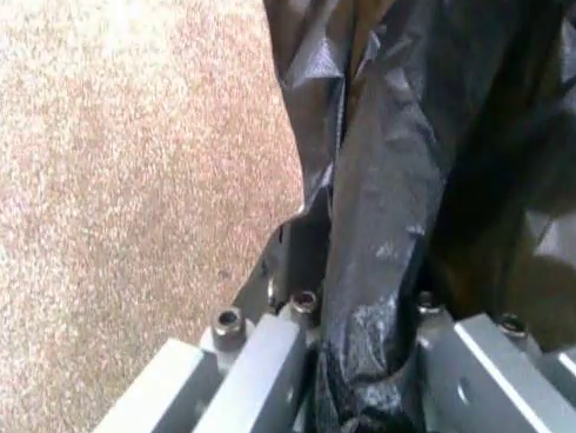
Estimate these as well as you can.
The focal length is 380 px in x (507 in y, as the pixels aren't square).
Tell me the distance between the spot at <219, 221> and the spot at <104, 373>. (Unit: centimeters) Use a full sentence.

The distance separating the spot at <219, 221> and the spot at <104, 373> is roughly 11.6 centimetres.

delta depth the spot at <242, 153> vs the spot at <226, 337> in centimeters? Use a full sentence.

The additional distance from the camera to the spot at <242, 153>, beyond the spot at <226, 337>, is 25.1 centimetres.

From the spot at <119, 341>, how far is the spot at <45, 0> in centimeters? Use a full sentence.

Measured in 3D, the distance from the spot at <119, 341> to the spot at <45, 0> is 21.0 centimetres.

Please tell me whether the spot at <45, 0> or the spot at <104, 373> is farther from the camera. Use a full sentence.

Between the spot at <45, 0> and the spot at <104, 373>, the more distant from the lens is the spot at <45, 0>.

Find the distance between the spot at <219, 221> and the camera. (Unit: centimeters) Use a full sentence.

The spot at <219, 221> lies at roughly 31.9 centimetres from the camera.

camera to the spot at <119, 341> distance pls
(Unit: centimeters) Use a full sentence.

The depth of the spot at <119, 341> is 27.5 centimetres.

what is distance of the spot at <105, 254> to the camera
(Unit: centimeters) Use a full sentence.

The depth of the spot at <105, 254> is 28.4 centimetres.

